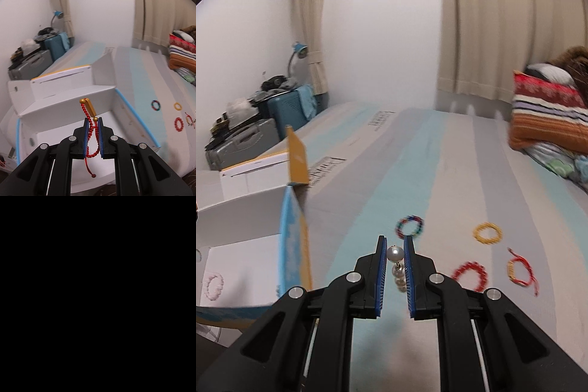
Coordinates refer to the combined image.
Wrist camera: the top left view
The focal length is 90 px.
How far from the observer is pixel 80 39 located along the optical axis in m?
1.127

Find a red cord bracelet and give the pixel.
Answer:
[89, 132]

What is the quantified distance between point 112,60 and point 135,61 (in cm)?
64.7

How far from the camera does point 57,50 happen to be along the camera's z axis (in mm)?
876

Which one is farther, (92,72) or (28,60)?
(28,60)

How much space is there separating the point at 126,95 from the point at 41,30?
113.1 cm

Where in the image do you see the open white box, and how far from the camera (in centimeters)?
[69,108], 28.1 centimeters

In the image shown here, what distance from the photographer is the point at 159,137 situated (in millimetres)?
281

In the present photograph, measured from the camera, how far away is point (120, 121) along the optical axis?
32.5 cm

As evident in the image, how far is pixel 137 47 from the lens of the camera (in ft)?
3.491

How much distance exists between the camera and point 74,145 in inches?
2.73

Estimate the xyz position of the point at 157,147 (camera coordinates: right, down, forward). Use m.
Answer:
(0.144, 0.117, 0.164)

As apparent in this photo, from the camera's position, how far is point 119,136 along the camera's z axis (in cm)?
30.1

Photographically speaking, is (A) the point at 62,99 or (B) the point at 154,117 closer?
(A) the point at 62,99

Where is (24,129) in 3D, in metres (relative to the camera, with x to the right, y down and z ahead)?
(-0.235, 0.100, 0.213)

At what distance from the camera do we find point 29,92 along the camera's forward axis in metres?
0.351

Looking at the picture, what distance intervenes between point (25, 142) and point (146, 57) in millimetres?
1188

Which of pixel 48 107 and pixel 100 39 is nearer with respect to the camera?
pixel 48 107

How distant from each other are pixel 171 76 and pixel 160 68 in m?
0.136
